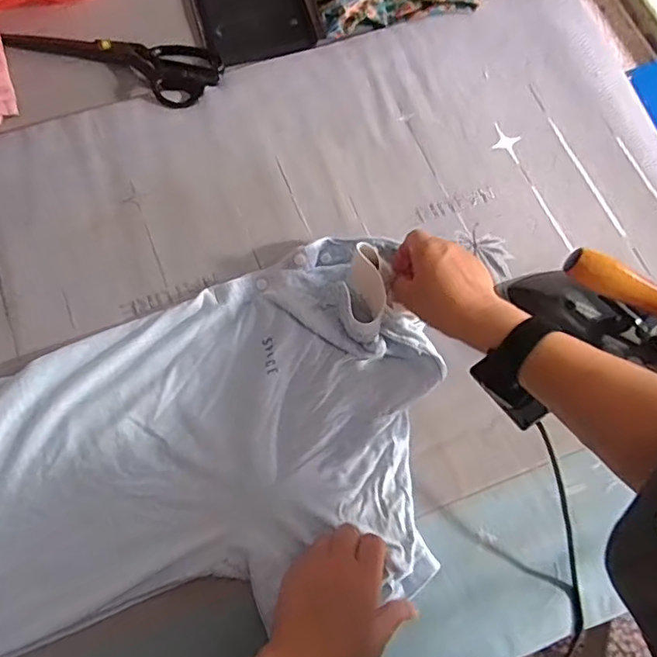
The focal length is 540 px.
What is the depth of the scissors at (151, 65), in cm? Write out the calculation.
Edge pixels: (3, 45), (221, 62)
Real size across the line of sight ≈ 27.6 cm
Apparent size = sqrt((221 - 3)^2 + (62 - 45)^2) = 219 px
Distance = focal length * real size / apparent size = 540 * 27.6 / 219 = 68.1 cm
